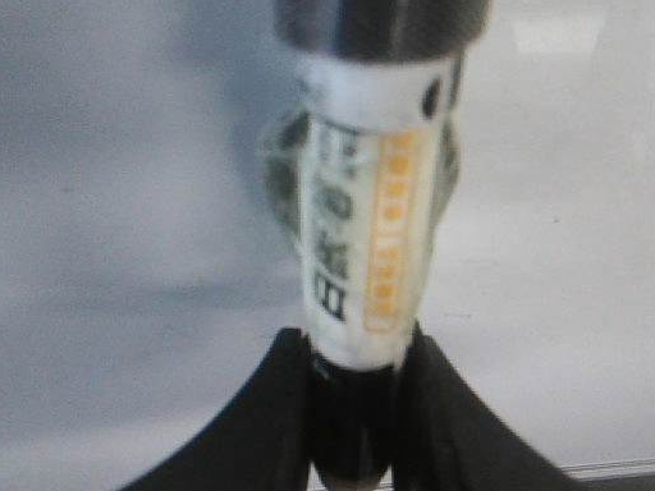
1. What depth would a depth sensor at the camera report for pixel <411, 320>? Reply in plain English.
About 0.098 metres from the camera.
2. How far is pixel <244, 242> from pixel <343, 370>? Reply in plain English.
My estimate is 0.038 metres.
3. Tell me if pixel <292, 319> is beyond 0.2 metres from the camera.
No.
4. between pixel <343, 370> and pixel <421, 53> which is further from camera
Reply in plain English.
The more distant is pixel <343, 370>.
